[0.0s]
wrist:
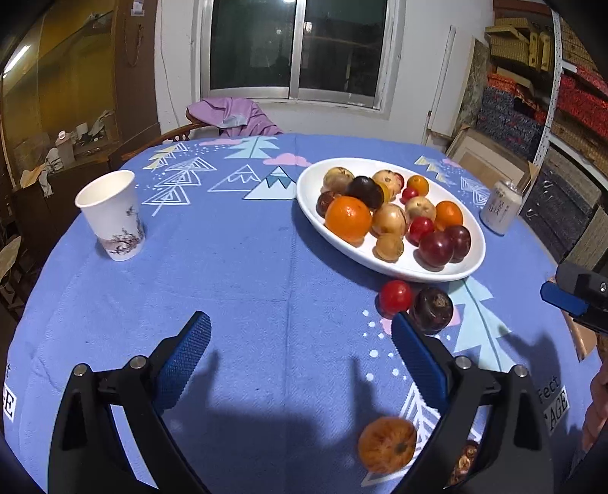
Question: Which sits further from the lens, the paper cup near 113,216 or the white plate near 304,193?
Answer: The white plate.

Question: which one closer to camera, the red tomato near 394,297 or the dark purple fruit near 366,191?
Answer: The red tomato.

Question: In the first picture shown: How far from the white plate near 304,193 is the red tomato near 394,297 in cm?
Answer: Approx. 15.8 cm.

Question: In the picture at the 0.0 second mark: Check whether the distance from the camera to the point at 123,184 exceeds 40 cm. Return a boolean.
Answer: False

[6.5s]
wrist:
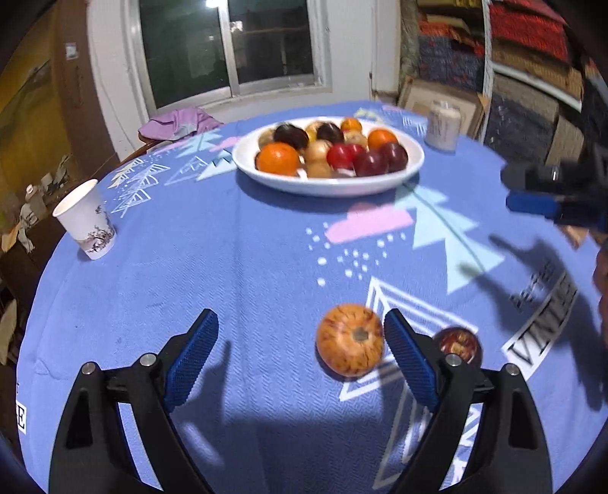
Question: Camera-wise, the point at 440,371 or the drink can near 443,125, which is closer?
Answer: The point at 440,371.

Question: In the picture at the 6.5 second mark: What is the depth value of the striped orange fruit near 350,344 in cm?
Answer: Approx. 10.9 cm.

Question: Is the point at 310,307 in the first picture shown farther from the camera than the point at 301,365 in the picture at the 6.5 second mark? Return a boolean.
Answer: True

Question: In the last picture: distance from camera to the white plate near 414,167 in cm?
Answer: Approx. 21.9 cm.

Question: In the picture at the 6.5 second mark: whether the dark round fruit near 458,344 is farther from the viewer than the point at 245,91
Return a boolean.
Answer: False

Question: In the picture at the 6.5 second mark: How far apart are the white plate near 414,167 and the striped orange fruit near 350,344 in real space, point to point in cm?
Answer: Approx. 20.1 cm.

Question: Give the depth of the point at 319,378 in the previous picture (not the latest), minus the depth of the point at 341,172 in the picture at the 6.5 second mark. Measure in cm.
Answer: -9.2 cm.

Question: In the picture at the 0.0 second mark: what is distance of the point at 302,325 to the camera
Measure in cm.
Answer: Approx. 18.1 cm.

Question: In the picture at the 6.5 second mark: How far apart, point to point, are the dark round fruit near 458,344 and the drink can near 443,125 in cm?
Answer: Approx. 37.6 cm.

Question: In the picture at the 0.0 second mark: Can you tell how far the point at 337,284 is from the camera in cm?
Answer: Approx. 21.4 cm.

